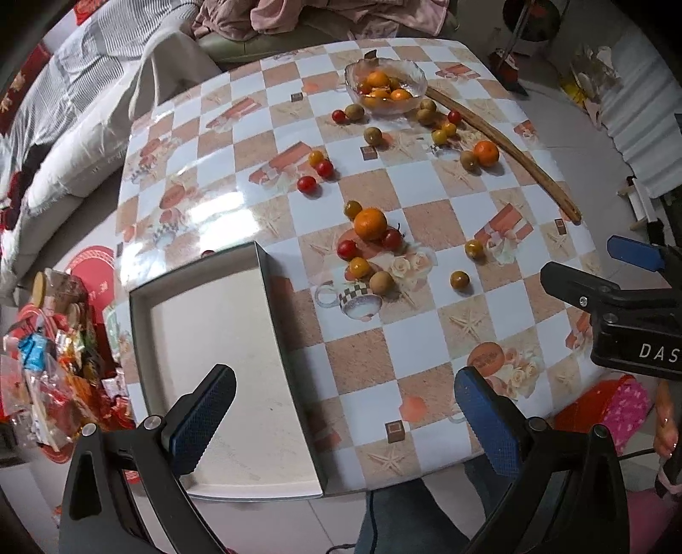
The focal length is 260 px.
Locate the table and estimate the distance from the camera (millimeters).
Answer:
(431, 341), 280 millimeters

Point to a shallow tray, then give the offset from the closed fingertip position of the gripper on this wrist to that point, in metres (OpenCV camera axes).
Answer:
[245,341], offset (-0.113, 0.023, 0.155)

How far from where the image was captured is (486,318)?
280mm

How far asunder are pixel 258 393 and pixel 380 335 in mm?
154

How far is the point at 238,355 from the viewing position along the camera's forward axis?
282 millimetres

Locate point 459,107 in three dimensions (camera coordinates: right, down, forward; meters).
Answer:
(0.187, -0.296, 0.317)

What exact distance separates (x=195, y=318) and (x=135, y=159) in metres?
0.380

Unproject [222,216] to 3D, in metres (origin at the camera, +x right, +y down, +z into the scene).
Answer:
(-0.162, -0.100, 0.317)

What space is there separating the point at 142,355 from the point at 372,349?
12.19 inches

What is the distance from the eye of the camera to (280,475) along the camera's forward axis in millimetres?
254

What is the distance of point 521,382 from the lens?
260 mm

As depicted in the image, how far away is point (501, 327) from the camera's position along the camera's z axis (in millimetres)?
276

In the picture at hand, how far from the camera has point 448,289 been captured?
28.8 cm

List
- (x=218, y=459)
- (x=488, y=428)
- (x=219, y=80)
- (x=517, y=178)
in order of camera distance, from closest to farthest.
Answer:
(x=488, y=428)
(x=218, y=459)
(x=517, y=178)
(x=219, y=80)

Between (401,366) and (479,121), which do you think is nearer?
(401,366)

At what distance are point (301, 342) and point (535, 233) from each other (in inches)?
13.61

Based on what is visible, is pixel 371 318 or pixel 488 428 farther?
pixel 371 318

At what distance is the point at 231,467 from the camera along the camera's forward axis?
256 millimetres

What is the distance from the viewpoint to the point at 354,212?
293mm
